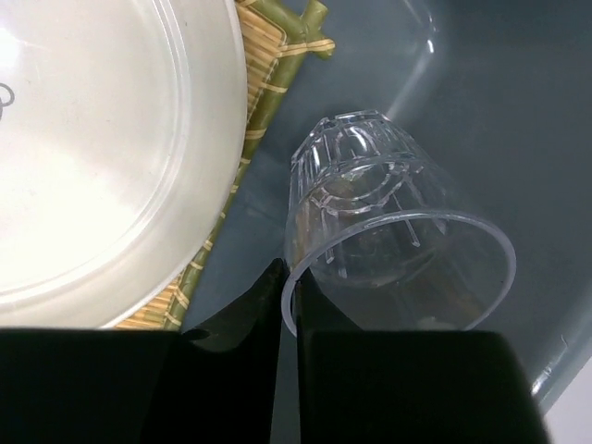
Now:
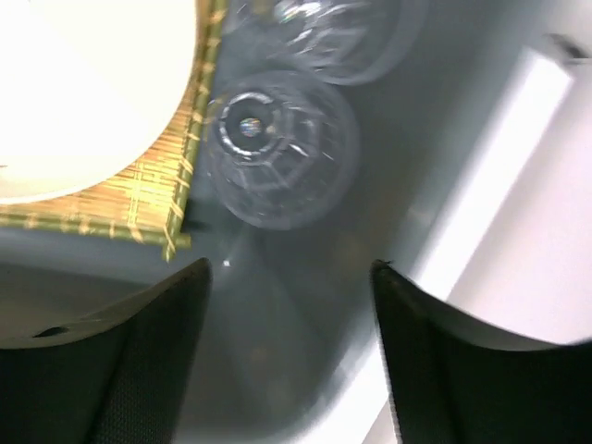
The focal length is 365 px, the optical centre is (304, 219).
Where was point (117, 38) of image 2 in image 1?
[129, 161]
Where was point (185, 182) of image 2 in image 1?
[176, 320]
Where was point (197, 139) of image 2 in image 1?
[200, 268]
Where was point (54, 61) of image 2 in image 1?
[29, 182]
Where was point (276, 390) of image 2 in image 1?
out of view
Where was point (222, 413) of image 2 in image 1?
out of view
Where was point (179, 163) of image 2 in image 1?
[173, 296]
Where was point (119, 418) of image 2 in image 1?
on the gripper
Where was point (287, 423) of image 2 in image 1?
out of view
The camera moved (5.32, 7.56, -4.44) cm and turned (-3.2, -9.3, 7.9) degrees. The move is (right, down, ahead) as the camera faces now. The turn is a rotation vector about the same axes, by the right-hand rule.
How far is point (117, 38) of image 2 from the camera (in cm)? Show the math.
Match in image 1: (129, 161)
Lens distortion: small
Without the rotation = (129, 161) rotated by (3.2, 9.3, -7.9) degrees = (189, 164)
Parallax in y = 164 − 38 = 126 px
Pixels from centre = 164 − 219 = -55 px
Depth = (focal length × move down − pixels from centre × move ahead) ÷ parallax = (365 × 7.56 − (-55) × (-4.44)) ÷ 126 = (2759.4 − 244.2) ÷ 126 = 2515.2 ÷ 126 = 20.0 cm
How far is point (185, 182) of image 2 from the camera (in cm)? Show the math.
Match in image 1: (176, 320)
Lens distortion: small
Without the rotation = (176, 320) rotated by (3.2, 9.3, -7.9) degrees = (253, 307)
Parallax in y = 307 − 182 = 125 px
Pixels from centre = 307 − 219 = 88 px
Depth = (focal length × move down − pixels from centre × move ahead) ÷ parallax = (365 × 7.56 − 88 × (-4.44)) ÷ 125 = (2759.4 − (-390.72)) ÷ 125 = 3150.12 ÷ 125 = 25.2 cm
